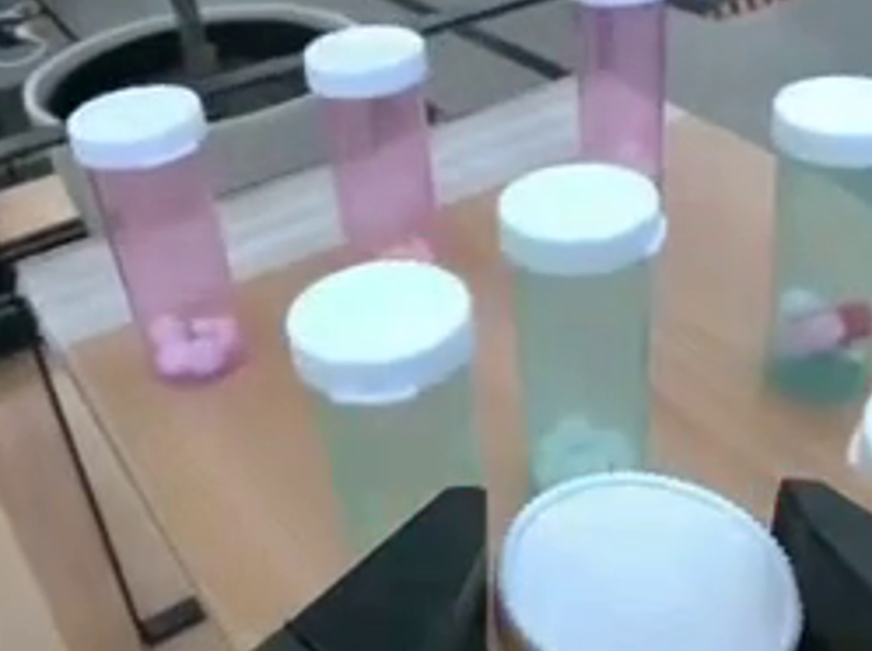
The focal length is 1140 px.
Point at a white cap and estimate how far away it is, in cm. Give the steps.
Pixel: (646, 582)
Edge pixels: (495, 612), (800, 612)
Span in pixels = 800 - 495 = 305 px
Physical span ~ 2.4 cm
Depth = focal length * physical span / span in pixels = 1140 * 2.4 / 305 = 9.0 cm
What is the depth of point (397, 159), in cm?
25.5
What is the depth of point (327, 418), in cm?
16.3
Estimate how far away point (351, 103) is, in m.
0.244
